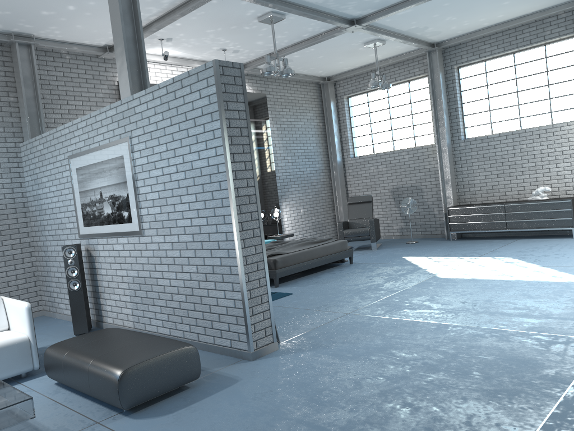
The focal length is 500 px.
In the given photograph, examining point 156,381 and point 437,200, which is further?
point 437,200

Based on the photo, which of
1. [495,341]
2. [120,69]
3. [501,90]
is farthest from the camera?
[501,90]

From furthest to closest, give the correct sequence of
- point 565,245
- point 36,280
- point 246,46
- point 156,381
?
point 246,46 → point 565,245 → point 36,280 → point 156,381

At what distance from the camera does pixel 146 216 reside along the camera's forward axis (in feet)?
16.5

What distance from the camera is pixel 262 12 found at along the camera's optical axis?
7.23 metres

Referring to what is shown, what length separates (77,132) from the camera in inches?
230

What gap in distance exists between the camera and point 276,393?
3.41 metres

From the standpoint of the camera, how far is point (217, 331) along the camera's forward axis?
14.5ft

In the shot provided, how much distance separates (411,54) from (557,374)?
8577mm

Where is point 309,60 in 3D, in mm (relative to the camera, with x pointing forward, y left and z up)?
(10238, -468, 3192)

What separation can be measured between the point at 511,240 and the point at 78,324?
24.3 ft

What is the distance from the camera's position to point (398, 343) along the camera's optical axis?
163 inches

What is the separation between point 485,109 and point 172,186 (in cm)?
756

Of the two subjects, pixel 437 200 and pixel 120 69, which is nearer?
pixel 120 69

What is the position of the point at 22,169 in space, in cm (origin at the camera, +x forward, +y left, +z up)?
(715, 380, 66)

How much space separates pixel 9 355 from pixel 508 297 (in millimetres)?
4806

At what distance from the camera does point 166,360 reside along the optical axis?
3.52 meters

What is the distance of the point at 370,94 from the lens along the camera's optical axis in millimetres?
11746

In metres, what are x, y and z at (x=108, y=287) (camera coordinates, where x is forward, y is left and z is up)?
(5.77, 2.07, -0.83)

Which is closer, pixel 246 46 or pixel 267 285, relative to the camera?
pixel 267 285

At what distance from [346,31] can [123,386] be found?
6727 millimetres

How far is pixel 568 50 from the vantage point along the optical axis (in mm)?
8868

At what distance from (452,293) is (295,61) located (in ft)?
20.7
